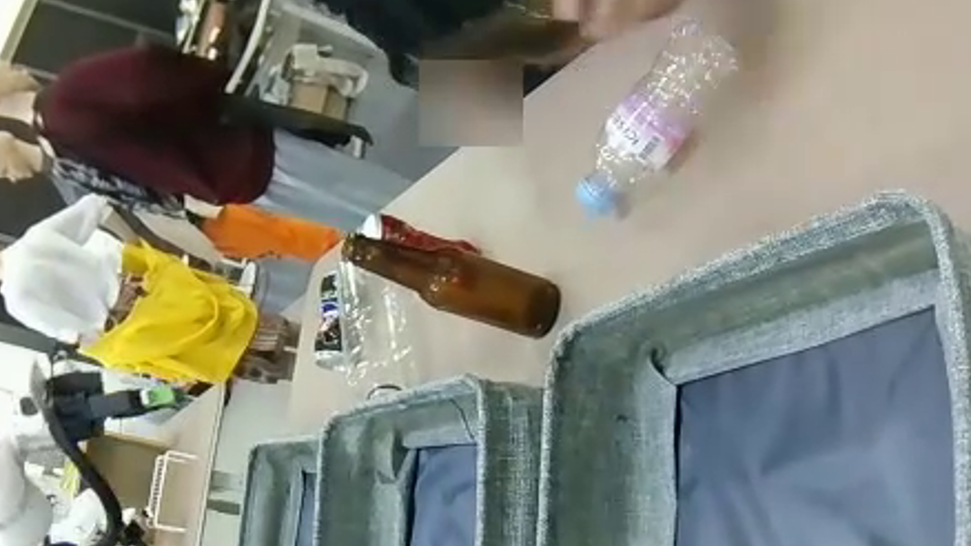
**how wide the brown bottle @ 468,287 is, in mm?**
52 mm

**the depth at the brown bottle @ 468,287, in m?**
0.664 m

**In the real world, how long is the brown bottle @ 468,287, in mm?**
196 mm

